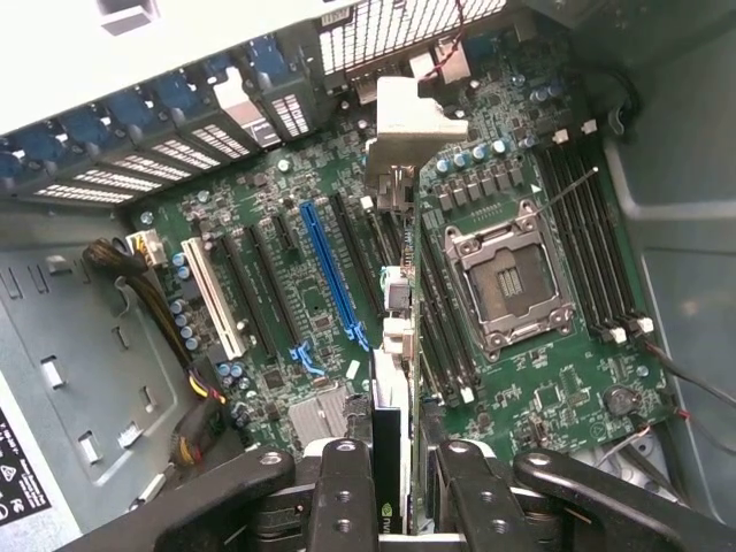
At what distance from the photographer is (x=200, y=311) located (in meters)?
0.32

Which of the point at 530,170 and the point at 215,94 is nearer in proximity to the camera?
the point at 215,94

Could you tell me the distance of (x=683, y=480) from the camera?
359mm

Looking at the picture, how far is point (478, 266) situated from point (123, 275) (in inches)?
8.91

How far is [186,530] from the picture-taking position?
8.0cm

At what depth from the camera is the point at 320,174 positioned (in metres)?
0.31

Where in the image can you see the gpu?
[391,413]

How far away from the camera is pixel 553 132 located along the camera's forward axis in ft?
0.99

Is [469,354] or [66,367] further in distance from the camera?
[469,354]

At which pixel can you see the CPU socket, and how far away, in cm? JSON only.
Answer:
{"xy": [506, 276], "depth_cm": 31.9}

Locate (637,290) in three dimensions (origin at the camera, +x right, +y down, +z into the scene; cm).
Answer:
(19.6, 0.6, 32.4)

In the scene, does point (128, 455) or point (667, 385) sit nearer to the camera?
point (128, 455)

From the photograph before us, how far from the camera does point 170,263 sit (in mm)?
311

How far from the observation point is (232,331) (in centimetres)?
30.7

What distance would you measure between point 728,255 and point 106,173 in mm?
331

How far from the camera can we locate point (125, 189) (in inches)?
10.50

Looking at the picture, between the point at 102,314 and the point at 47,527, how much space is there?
109 millimetres

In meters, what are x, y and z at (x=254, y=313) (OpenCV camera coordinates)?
(-0.076, 0.021, 0.308)

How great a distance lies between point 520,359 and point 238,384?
0.670ft
